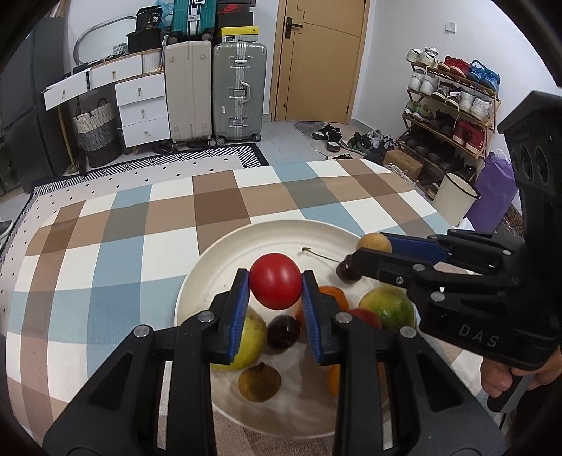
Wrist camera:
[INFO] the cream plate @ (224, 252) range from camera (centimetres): 22
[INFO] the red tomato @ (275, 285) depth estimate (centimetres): 11
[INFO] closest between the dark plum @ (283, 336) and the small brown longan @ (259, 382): small brown longan
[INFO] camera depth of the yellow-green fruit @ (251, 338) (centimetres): 14
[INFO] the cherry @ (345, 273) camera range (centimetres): 22
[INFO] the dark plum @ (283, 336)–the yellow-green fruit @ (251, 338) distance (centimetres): 3
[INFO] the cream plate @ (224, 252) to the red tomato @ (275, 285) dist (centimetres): 12
